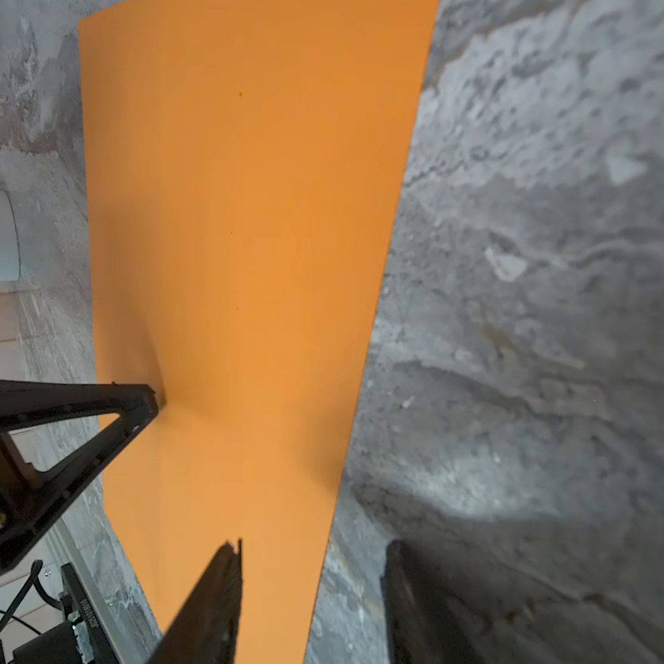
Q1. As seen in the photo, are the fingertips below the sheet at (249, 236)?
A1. Yes.

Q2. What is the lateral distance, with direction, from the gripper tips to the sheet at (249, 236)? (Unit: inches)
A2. My estimate is 0.8 inches to the left.

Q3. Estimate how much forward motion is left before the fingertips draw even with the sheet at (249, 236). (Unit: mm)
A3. 57 millimeters from the fingertips.

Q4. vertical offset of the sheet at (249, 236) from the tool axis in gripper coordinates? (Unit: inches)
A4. Move the gripper 2.4 inches up.

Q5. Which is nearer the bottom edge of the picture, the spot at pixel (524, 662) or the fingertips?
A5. The spot at pixel (524, 662) is nearer the bottom of the picture than the fingertips.

